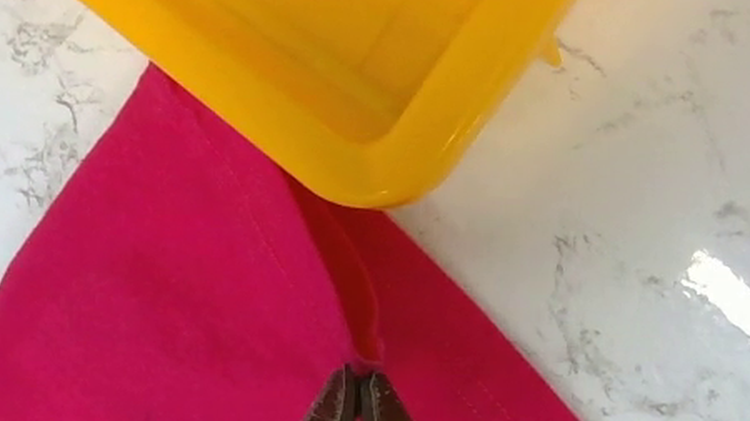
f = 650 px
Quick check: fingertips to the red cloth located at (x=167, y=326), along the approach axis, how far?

Looks like 5 centimeters.

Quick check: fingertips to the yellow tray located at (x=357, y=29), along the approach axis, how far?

Looks like 9 centimeters.

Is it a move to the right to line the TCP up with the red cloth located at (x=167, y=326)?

No.

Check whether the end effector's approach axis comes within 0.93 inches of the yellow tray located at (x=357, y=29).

No.

